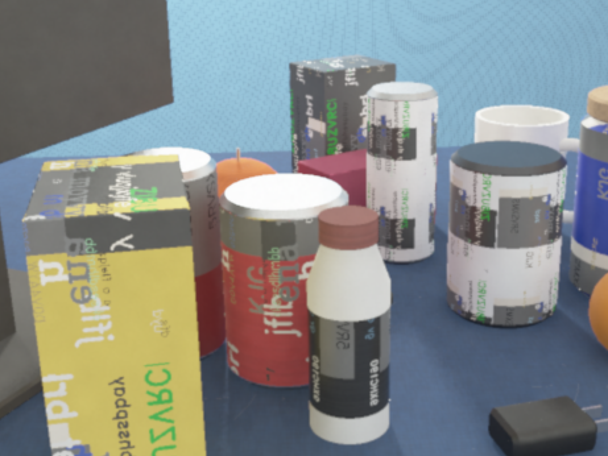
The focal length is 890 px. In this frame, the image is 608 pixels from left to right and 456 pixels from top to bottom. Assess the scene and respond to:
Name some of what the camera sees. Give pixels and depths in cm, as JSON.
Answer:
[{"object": "can", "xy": [402, 169], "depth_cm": 66.0}, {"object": "box", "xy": [119, 339], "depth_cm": 37.1}, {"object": "plug", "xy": [546, 428], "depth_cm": 44.1}]

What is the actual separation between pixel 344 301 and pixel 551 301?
20.7 centimetres

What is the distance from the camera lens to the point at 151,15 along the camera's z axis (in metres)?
0.70

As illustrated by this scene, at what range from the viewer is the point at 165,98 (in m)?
0.73

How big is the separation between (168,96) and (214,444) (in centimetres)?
35.5

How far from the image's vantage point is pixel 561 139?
2.286ft

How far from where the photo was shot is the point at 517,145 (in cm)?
59.4

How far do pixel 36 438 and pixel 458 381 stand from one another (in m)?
0.24

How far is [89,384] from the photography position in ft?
1.23

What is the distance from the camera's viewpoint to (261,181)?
52.9cm

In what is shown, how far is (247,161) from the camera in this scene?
716 mm

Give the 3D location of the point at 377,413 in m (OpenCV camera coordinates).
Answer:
(0.038, 0.096, 0.464)

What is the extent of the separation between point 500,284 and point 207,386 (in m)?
0.20

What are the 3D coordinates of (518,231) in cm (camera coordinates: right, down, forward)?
(13.4, 0.2, 55.6)

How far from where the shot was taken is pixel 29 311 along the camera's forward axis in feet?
1.98
